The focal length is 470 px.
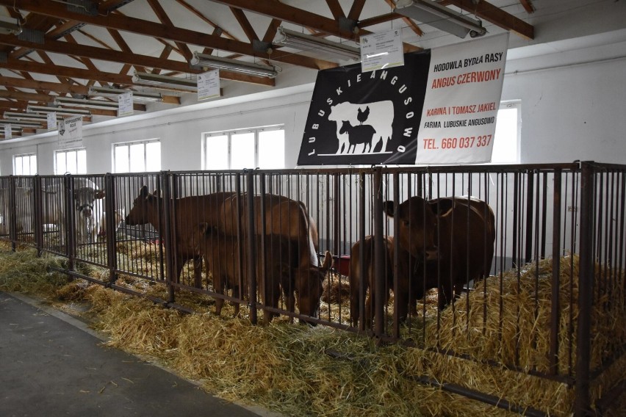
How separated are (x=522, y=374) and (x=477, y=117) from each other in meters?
4.39

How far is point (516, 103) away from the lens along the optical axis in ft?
23.6

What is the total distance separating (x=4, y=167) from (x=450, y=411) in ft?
86.3

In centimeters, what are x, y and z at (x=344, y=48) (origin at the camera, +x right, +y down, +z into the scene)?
(45, -232, 688)

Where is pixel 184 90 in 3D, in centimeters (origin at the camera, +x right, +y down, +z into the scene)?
(-263, -240, 966)

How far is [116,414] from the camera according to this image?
3119 millimetres

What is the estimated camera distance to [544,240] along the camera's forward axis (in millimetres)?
3418

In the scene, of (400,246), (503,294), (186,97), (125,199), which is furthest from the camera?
(186,97)

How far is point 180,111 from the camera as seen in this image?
1269 cm

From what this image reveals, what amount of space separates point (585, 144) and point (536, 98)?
0.96m

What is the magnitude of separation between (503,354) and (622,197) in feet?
4.45

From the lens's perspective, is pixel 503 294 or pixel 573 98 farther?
pixel 573 98

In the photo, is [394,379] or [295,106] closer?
[394,379]

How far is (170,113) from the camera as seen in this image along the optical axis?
13.0m

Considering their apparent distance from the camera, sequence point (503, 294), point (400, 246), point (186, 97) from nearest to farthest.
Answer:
point (503, 294), point (400, 246), point (186, 97)

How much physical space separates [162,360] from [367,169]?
2340 millimetres

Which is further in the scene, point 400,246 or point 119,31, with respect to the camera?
point 119,31

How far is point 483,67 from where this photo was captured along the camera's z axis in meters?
6.33

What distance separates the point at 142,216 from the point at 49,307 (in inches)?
60.5

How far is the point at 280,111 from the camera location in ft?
34.3

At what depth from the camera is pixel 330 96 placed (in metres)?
8.45

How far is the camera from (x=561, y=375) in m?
2.53

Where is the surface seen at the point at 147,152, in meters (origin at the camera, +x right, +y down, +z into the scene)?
(-5.11, -1.73, 14.62)
